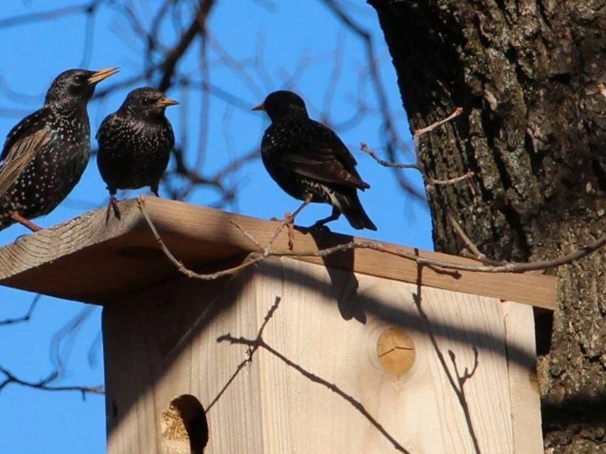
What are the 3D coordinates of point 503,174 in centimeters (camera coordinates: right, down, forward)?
(47, -12, 638)

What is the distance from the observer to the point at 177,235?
547 centimetres

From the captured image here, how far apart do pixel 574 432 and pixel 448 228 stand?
961mm

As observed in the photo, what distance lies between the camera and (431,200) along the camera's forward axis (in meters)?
6.82

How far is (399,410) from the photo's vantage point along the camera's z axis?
5852 mm

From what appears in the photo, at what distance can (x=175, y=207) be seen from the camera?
17.7 ft

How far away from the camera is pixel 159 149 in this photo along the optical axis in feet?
29.1

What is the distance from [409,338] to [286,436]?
608 mm

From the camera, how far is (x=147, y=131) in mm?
8832

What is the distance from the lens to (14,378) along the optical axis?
828 cm

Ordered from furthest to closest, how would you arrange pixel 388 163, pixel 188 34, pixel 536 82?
1. pixel 188 34
2. pixel 536 82
3. pixel 388 163

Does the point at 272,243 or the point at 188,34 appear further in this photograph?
the point at 188,34

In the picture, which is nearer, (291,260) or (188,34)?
(291,260)

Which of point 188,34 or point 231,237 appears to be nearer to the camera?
point 231,237

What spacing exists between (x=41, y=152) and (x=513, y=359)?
11.2ft

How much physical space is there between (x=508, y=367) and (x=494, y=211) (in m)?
0.46

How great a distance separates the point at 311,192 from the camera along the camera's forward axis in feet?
24.7

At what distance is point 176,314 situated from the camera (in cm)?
613

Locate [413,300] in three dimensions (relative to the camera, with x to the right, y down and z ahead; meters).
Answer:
(0.25, 0.16, 6.05)

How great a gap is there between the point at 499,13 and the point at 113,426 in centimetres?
135

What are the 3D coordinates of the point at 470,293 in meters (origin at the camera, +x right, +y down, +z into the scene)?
(0.38, 0.15, 6.16)

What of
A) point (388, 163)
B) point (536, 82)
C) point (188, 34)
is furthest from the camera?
point (188, 34)

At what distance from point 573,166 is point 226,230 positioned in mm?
961
